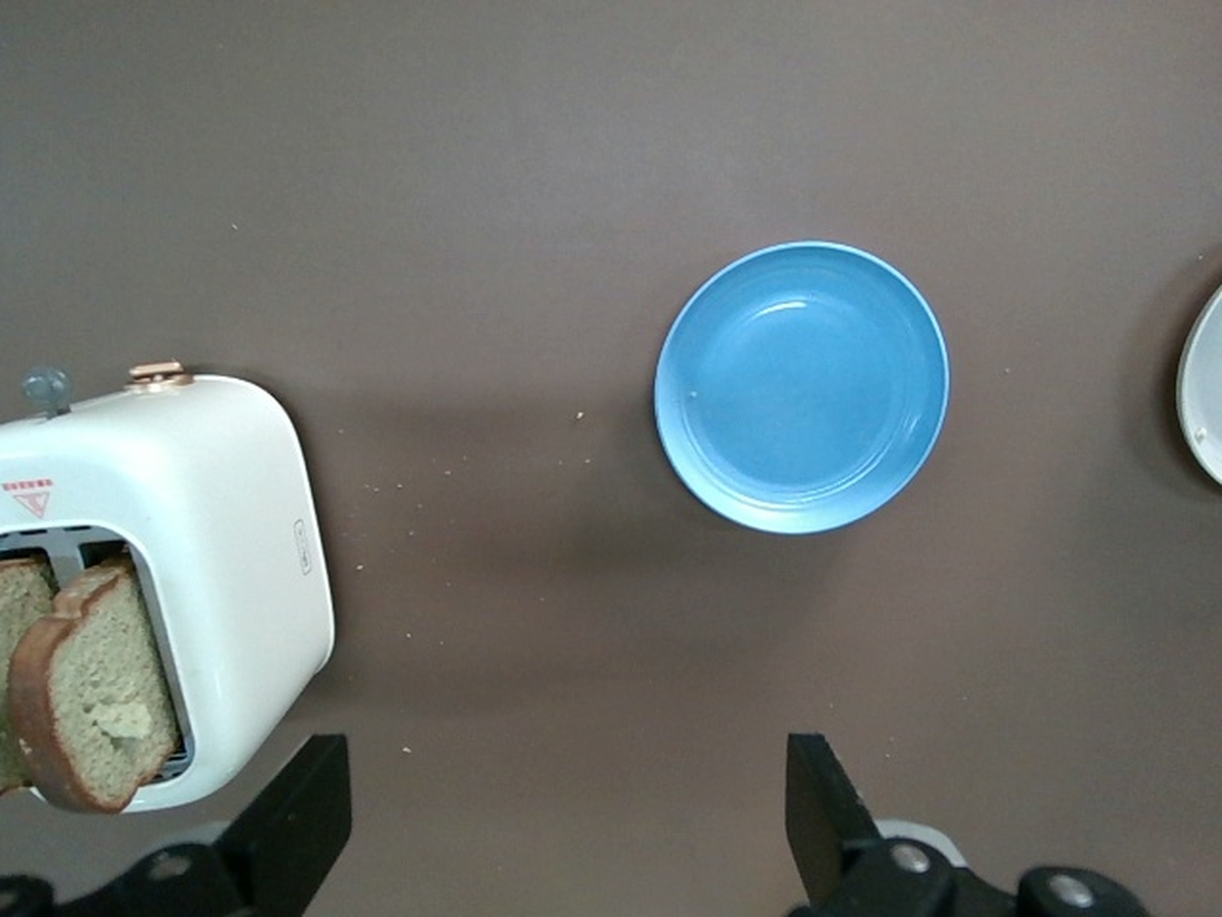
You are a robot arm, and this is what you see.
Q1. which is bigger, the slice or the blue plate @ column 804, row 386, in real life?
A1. the blue plate

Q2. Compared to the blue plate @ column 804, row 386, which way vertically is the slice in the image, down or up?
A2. down

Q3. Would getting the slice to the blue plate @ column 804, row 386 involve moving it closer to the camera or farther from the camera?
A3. farther

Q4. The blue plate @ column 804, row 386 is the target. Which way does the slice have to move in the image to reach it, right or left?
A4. right

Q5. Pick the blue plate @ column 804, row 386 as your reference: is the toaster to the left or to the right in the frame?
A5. left

